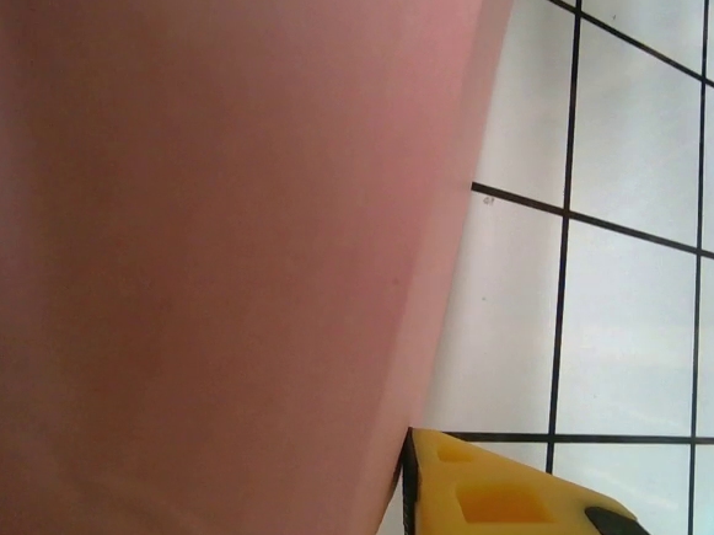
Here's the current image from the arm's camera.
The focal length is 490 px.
Prompt: How much distance separates the camera from the spot at pixel (74, 278) in meters? A rough figure will do. Just the number.
Response: 0.13

Prompt: Distance between the spot at pixel (74, 278) and the spot at pixel (1, 429) please
Use meters. A rough figure will do. Just the number.
Response: 0.04

Prompt: Looking at this photo, what's the depth of the spot at pixel (1, 429) in meters? A rough figure will do. Just the number.
Response: 0.12

Prompt: does the spot at pixel (317, 134) exceed 0.071 m in distance from the camera
Response: Yes

